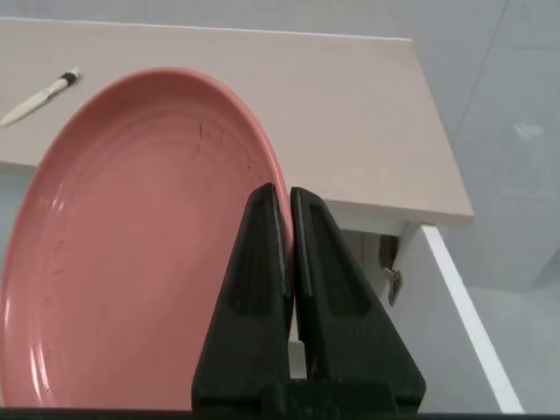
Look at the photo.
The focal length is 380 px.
> What distance is the point at [127, 92] from the camera at? Give it in cm.
16.1 centimeters
> For the point at [231, 28] and the point at [14, 364], which is farther from the camera?
the point at [231, 28]
> The point at [558, 37] and the point at [1, 84]: which one is nearer to the camera?
the point at [1, 84]
> Compute the depth of the point at [389, 223] in camera coordinates. Give it in cm.
48.9 centimeters
> What's the camera's distance to the point at [399, 265]? Give it in cm.
53.6 centimeters
